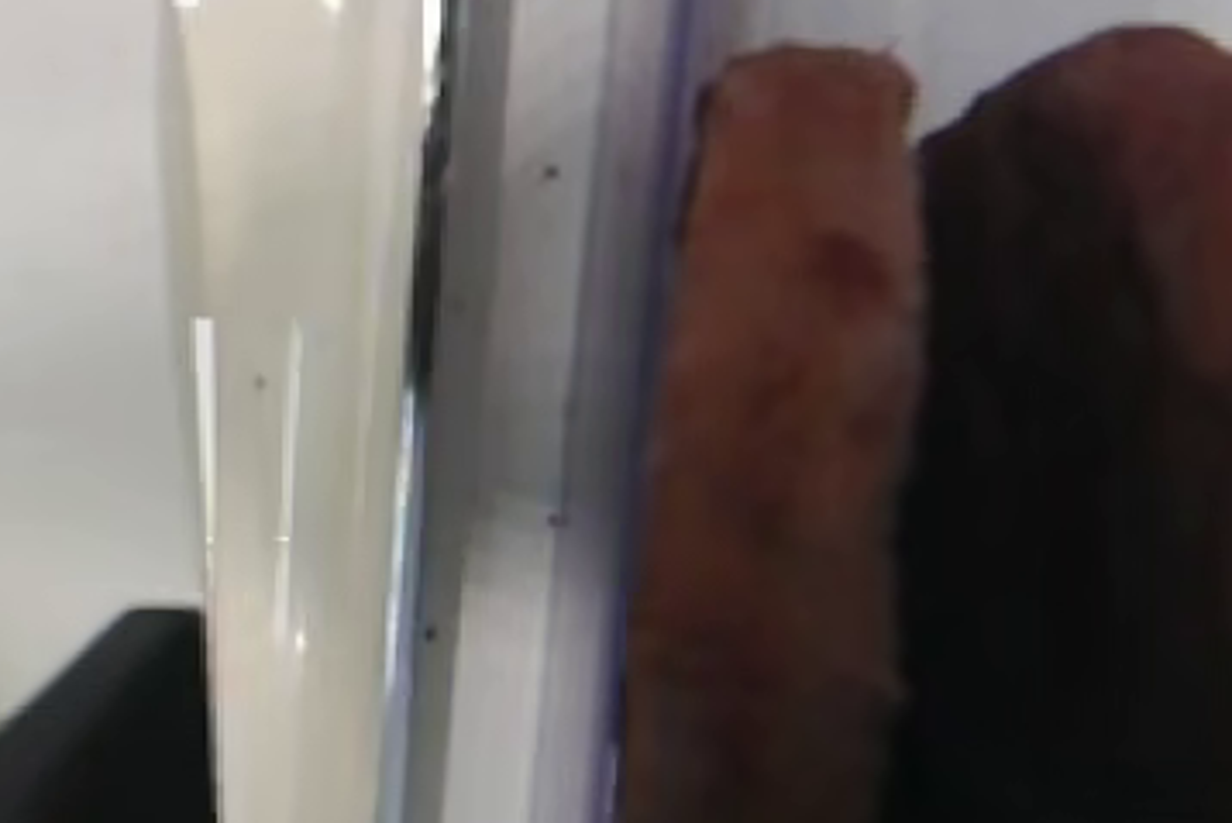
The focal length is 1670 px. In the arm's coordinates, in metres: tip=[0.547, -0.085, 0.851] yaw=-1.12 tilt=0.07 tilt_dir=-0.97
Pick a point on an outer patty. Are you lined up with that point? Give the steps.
Outer patty: pixel (765, 631)
Spot straight below the gripper: (478, 387)
Gap right in the picture ≈ 0.013 m
Gap up in the picture ≈ 0.019 m (as if seen from straight overhead; perspective puts the point's pixel below the landing spot)
Picture right, in the arm's axes = (cos(yaw), sin(yaw)) = (cos(-1.12), sin(-1.12)) = (0.436, -0.900)
Picture up, in the arm's axes = (-sin(yaw), cos(yaw)) = (0.900, 0.436)
Move = gap right · picture right + gap up · picture up = 0.013 · (0.436, -0.900) + 0.019 · (0.900, 0.436) = (0.023, -0.003) m
New position = tip + move = (0.547, -0.085) + (0.023, -0.003) = (0.570, -0.088) m
Length of the move = √(0.023² + (-0.003)²) = 0.023 m
Lined up (within 0.02 m)? 0.023 ≥ 0.02, so no
